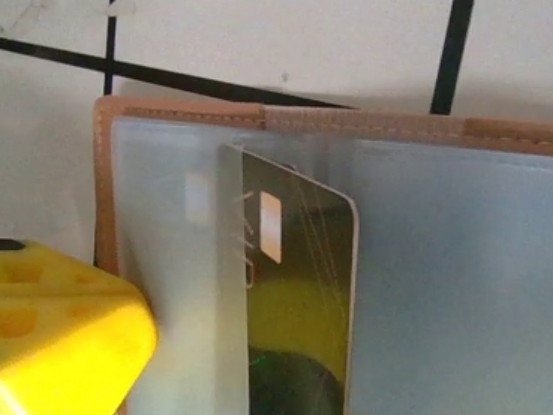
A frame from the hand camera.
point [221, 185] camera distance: 0.125 m
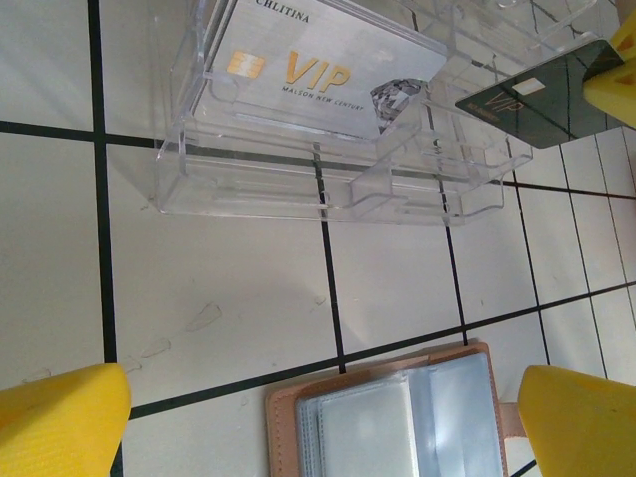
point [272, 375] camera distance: 0.170 m
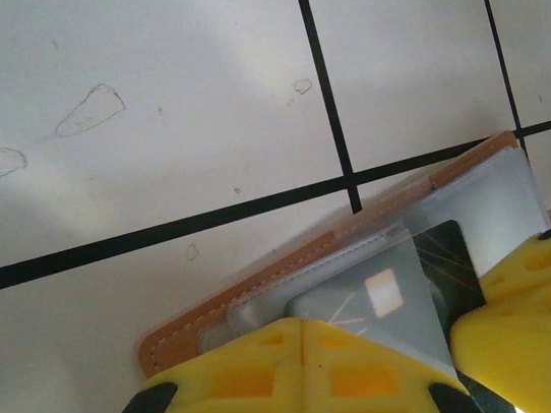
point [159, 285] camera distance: 0.091 m
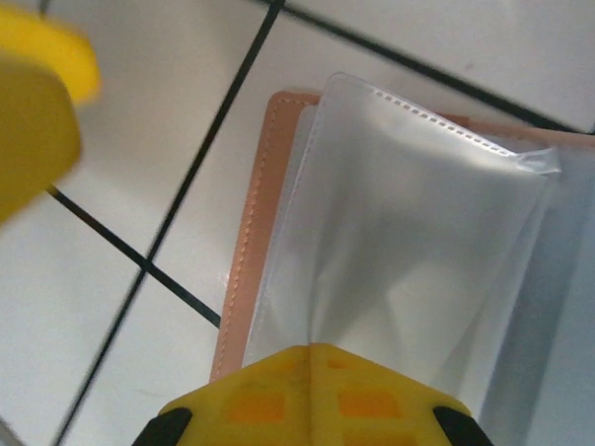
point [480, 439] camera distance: 0.055 m
